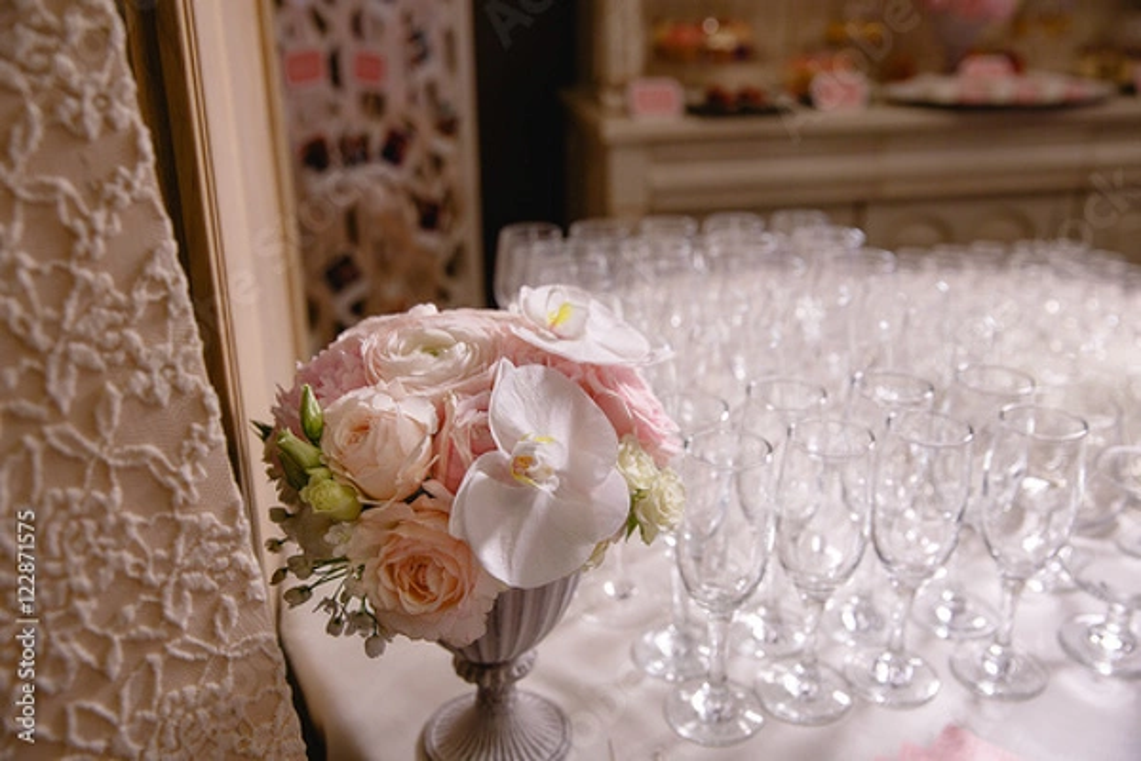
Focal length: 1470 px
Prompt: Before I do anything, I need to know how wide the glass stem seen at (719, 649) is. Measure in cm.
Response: 1.0 centimetres

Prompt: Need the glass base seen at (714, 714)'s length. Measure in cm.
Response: 5.8 centimetres

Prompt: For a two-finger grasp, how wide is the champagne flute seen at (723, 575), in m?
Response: 0.047 metres

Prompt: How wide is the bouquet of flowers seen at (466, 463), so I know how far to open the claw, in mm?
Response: 201 millimetres

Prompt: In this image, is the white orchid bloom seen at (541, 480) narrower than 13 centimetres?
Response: yes

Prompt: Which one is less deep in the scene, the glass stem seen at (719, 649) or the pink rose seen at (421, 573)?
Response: the pink rose

